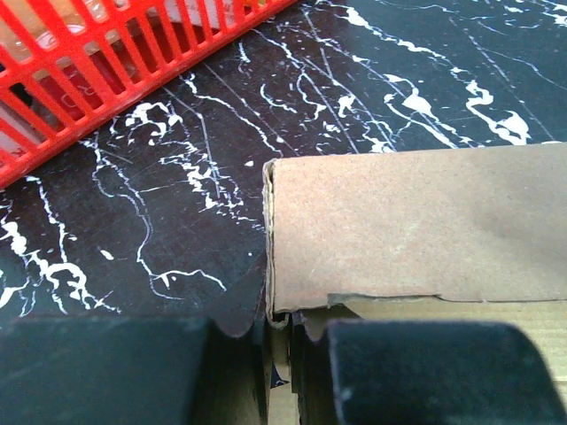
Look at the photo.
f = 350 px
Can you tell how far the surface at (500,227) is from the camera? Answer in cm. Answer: 8.9 cm
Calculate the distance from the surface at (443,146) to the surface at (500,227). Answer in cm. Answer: 14.2 cm
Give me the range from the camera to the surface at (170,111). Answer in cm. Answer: 25.6 cm
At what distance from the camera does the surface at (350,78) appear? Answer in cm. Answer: 25.4 cm
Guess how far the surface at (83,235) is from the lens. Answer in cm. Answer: 21.0 cm
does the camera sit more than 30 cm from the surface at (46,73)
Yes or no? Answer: no
